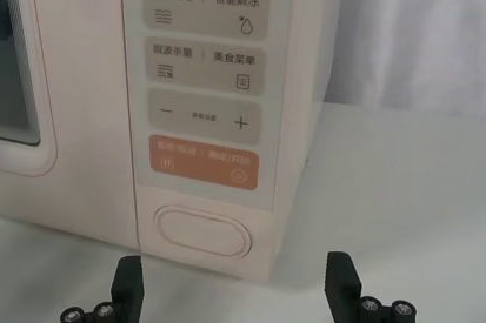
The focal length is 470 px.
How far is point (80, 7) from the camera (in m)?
0.23
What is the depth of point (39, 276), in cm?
28.3
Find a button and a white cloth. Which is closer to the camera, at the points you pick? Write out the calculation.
Button: pixel (191, 114), depth ≈ 23.6 cm
White cloth: pixel (465, 18), depth ≈ 53.5 cm
Comparison: 23.6 < 53.5
Closer: button
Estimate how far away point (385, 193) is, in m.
0.37
